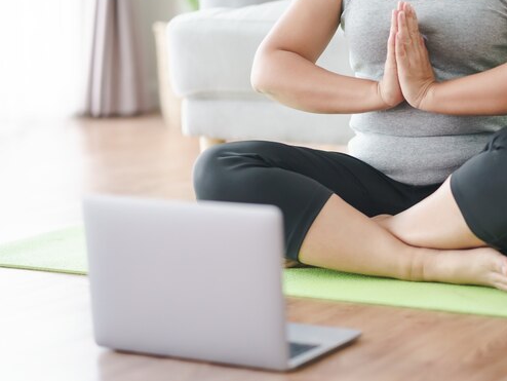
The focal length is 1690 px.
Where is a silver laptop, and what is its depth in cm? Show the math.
Location: (196, 283)
Edge pixels: (85, 232), (346, 343)
Span in the image = √((346 − 85)² + (343 − 232)²) = 284 px
True span ≈ 40.9 cm
Distance = focal length × true span / span in the image = 1690 × 40.9 / 284 = 243.4 cm
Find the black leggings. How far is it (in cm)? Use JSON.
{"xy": [483, 186], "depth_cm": 283.6}
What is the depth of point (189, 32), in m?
4.202
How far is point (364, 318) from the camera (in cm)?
274.1
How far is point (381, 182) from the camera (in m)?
3.069
